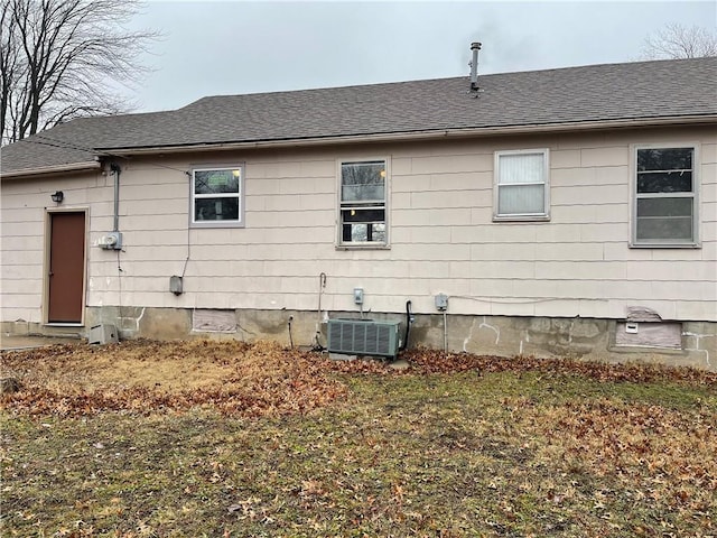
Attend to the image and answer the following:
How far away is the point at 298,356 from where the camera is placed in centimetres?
711

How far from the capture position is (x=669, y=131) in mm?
6496

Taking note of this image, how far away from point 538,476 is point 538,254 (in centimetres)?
437

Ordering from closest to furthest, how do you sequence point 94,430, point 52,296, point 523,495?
point 523,495 → point 94,430 → point 52,296

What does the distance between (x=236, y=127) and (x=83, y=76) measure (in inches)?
678

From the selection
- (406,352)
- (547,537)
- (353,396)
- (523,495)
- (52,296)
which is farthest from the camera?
(52,296)

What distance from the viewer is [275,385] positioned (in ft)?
18.1

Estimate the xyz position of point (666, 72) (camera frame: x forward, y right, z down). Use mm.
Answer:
(8023, 5186, -3316)

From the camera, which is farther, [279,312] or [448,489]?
[279,312]

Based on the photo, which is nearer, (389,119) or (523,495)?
(523,495)

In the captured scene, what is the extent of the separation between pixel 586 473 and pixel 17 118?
80.8ft

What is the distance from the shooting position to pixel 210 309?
8.19m

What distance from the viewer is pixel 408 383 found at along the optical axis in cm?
571

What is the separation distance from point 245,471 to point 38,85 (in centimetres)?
2331

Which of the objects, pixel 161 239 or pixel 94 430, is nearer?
pixel 94 430

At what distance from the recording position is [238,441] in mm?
3744

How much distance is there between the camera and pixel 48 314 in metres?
9.00

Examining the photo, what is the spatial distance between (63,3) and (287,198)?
777 inches

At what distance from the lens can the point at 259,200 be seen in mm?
7980

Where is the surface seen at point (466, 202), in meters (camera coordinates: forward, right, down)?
(7.21, 1.64, -1.01)

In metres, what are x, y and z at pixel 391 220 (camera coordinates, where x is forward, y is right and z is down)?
(7.50, 0.52, -0.77)

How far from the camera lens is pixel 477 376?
607 centimetres

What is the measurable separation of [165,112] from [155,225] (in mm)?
3273
